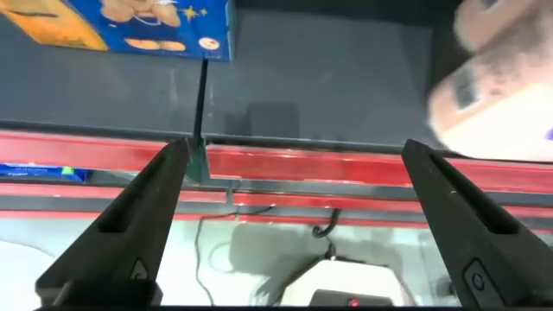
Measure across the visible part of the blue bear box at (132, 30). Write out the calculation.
True size ≈ 16.4 cm
Edge pixels: (22, 30), (230, 30)
Apparent size = 230 − 22 = 208 px
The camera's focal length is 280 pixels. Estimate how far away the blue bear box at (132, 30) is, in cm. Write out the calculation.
Depth = focal length × true size / apparent size = 280 × 16.4 / 208 = 22.1 cm
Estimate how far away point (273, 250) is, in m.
1.119
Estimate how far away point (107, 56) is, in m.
0.248
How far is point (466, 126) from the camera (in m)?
0.230
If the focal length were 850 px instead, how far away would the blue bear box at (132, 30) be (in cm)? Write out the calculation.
Depth = focal length × true size / apparent size = 850 × 16.4 / 208 = 67.0 cm
